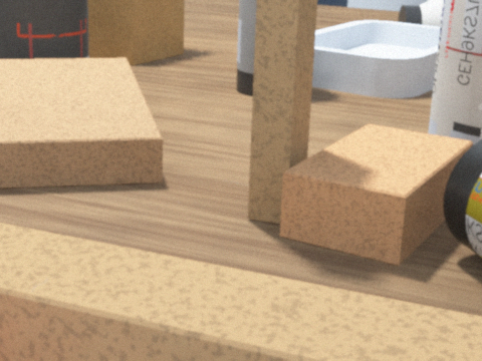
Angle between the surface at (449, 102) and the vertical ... 0°
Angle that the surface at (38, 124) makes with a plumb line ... 90°
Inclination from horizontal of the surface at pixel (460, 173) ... 64°
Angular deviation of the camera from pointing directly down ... 71°
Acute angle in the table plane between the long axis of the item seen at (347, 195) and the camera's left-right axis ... 61°
